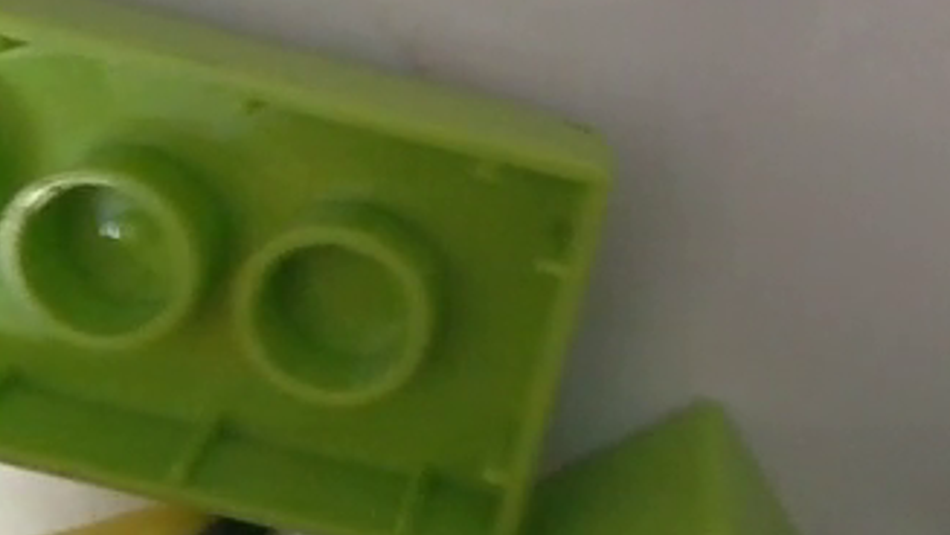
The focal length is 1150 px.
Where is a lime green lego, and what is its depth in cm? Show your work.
Location: (184, 263)
Edge pixels: (64, 471), (174, 22)
Size in pixels = √((174 − 64)² + (471 − 22)²) = 462 px
Physical size ≈ 3.2 cm
Distance = focal length × physical size ÷ size in pixels = 1150 × 3.2 ÷ 462 = 8.0 cm
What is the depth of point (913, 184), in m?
0.088
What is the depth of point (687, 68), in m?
0.085
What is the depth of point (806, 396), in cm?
9.3
